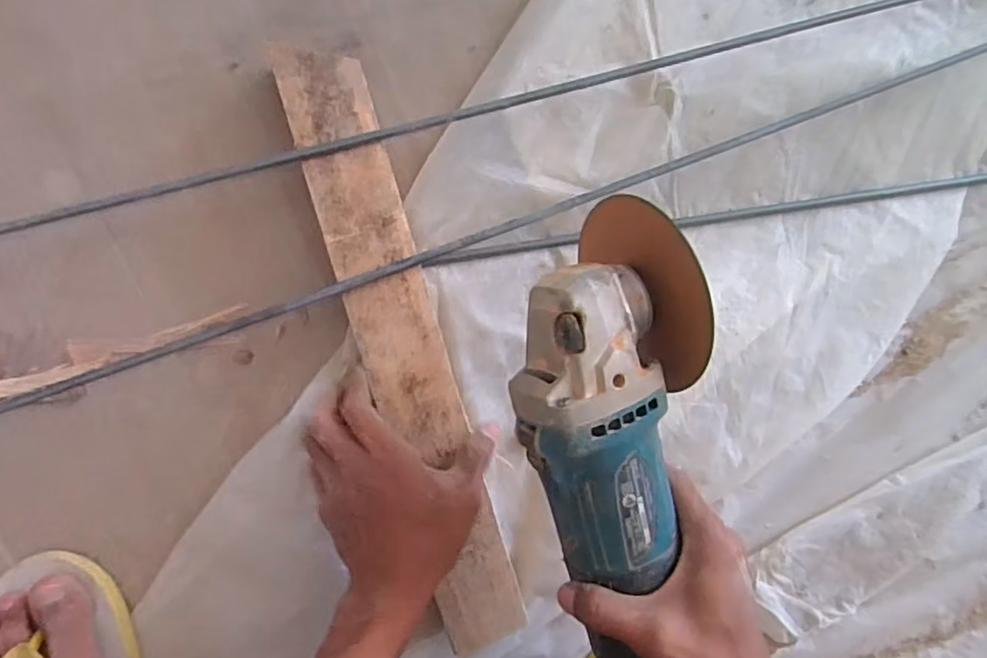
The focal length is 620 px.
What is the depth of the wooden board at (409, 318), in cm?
42.5
